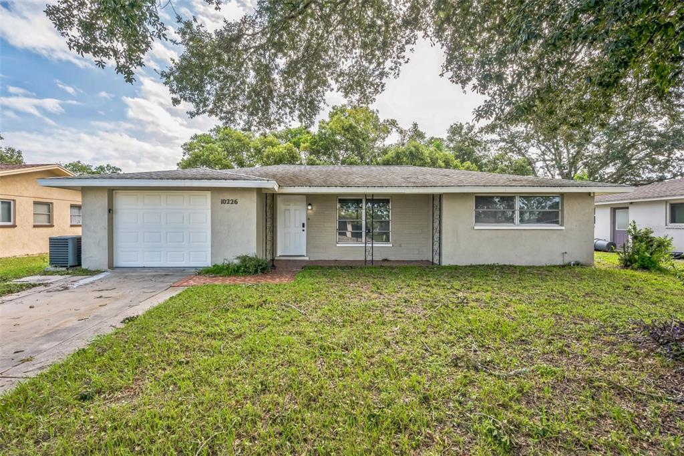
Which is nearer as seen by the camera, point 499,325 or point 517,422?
point 517,422

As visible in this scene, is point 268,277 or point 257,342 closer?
point 257,342

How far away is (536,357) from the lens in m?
3.12

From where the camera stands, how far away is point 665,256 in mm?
7688

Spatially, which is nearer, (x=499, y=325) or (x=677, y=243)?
(x=499, y=325)

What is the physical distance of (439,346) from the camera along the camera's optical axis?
3.37 m

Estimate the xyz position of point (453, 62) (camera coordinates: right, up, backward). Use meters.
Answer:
(2.24, 3.31, -5.79)

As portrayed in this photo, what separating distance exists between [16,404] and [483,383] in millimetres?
3913

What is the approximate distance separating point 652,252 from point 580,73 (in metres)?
6.99

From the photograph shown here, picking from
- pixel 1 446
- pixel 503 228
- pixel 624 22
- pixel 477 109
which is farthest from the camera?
pixel 503 228

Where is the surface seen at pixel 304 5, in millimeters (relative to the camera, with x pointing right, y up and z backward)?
(-689, 4068, -5273)

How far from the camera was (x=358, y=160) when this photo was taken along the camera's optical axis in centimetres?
2402

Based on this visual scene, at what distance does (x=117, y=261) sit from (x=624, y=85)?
11594 mm

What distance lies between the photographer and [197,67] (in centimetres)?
599

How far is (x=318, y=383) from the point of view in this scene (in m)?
2.62

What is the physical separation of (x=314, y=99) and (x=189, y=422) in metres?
6.76

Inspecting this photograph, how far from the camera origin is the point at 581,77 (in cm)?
440

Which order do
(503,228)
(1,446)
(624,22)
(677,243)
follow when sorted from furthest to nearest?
(677,243) → (503,228) → (624,22) → (1,446)

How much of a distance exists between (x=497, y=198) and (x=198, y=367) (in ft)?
29.3

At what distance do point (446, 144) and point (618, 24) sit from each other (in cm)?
2967

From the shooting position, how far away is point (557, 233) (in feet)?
28.8

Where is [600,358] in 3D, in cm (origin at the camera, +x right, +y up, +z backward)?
(277, -139, -309)

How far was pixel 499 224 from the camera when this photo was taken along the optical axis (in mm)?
8820
